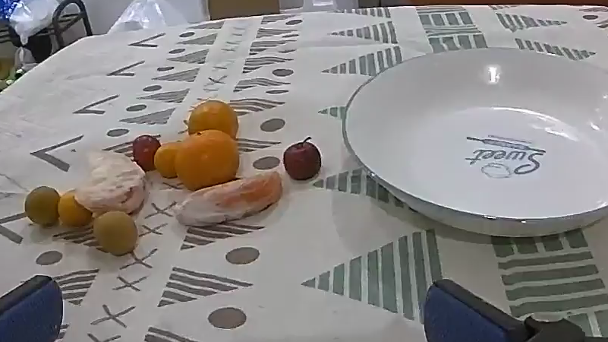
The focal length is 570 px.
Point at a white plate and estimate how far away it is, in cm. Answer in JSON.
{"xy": [487, 140], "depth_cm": 35.9}
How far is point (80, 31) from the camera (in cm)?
208.5
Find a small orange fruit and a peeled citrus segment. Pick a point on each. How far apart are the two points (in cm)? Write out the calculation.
Small orange fruit: at (209, 156), depth ≈ 36.7 cm
Peeled citrus segment: at (238, 197), depth ≈ 33.8 cm
Difference in the image plane ≈ 3.1 cm
Depth difference = 36.7 − 33.8 = 2.9 cm
Distance = √(difference in the image plane² + depth difference²) = √(3.1² + 2.9²) = 4.2 cm
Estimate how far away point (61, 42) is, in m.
1.916
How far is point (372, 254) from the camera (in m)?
0.295
